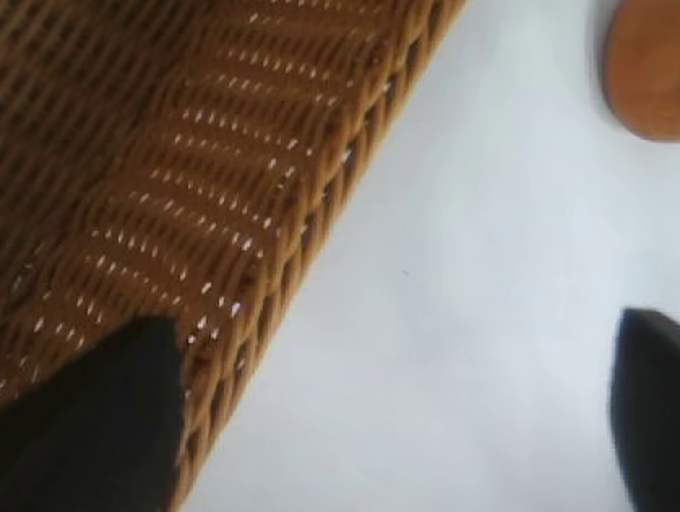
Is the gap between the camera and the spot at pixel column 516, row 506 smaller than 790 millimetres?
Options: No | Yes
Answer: Yes
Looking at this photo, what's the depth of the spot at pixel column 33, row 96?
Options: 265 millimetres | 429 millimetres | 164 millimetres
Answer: 265 millimetres
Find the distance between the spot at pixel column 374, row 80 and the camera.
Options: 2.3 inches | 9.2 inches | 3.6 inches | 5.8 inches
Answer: 9.2 inches
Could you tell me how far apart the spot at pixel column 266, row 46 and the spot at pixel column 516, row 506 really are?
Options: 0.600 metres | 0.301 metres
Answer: 0.301 metres
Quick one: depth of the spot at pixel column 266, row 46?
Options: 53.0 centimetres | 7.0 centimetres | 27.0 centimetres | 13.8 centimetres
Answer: 27.0 centimetres
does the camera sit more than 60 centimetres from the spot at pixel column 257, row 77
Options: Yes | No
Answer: No
